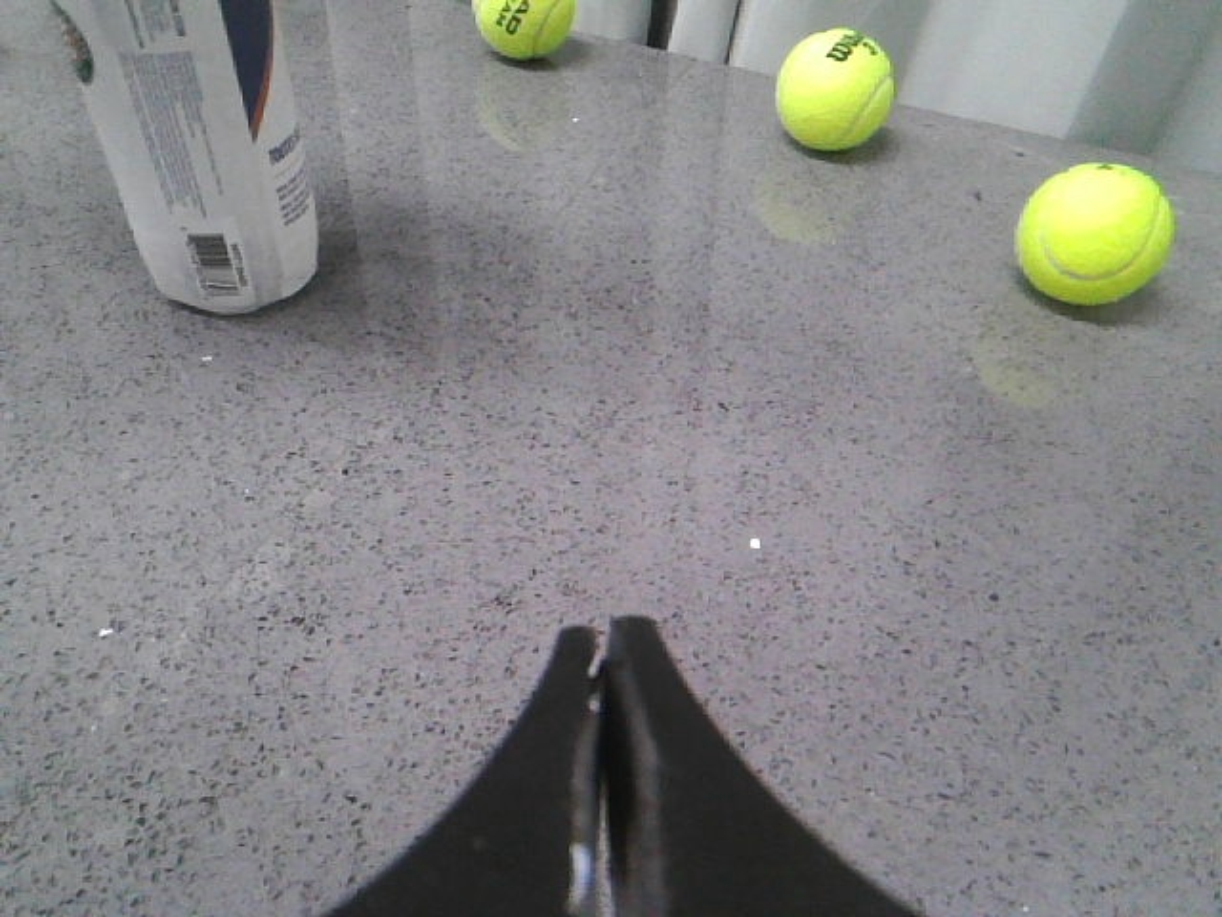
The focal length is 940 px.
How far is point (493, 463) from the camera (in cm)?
35.2
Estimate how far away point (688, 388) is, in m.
0.394
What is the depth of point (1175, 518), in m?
0.360
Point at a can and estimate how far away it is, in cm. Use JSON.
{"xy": [203, 153], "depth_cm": 35.5}
